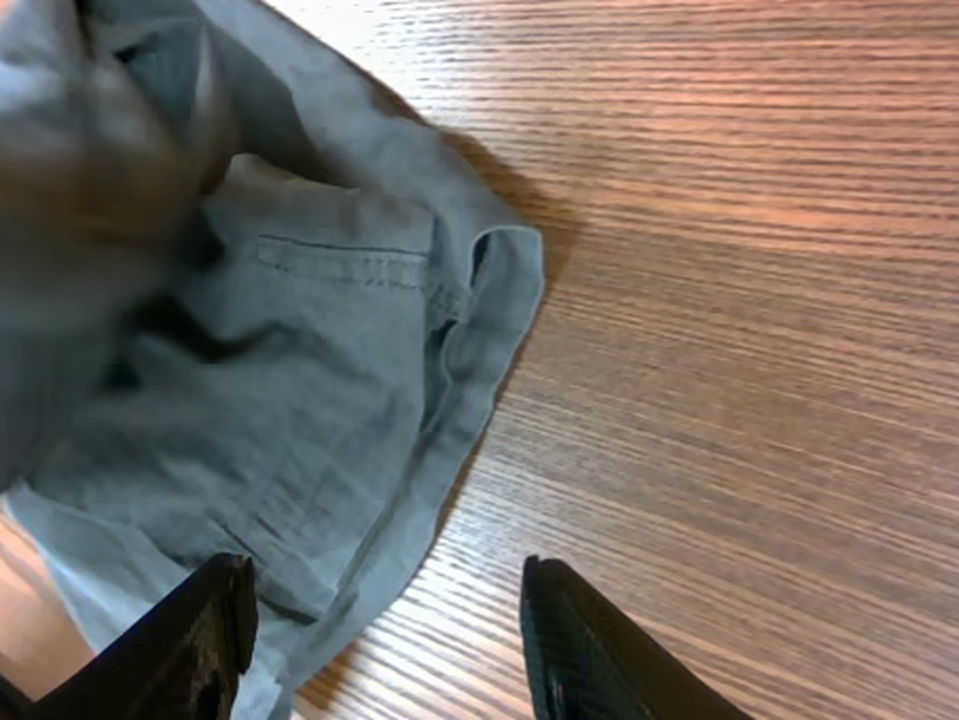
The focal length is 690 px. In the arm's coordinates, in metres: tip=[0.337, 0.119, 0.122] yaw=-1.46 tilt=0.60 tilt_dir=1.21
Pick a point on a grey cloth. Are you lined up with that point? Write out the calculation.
Grey cloth: pixel (227, 373)
Spot straight below the gripper: (619, 391)
Gap right in the picture: about -0.153 m
Gap up in the picture: about -0.011 m, ignoring height (the point only appears above the landing spot because of the viewpoint)
Picture right, in the arm's axes = (cos(yaw), sin(yaw)) = (cos(-1.46), sin(-1.46)) = (0.111, -0.994)
Picture up, in the arm's axes = (-sin(yaw), cos(yaw)) = (0.994, 0.111)
Move = gap right * picture right + gap up * picture up = -0.153 * (0.111, -0.994) + (-0.011) * (0.994, 0.111) = (-0.028, 0.151) m
Goal = tip + move = (0.337, 0.119) + (-0.028, 0.151) = (0.309, 0.270) m
Distance to move = sqrt((-0.028)^2 + 0.151^2) = 0.154 m
Lined up (within 0.02 m)? 0.154 >= 0.02, so no
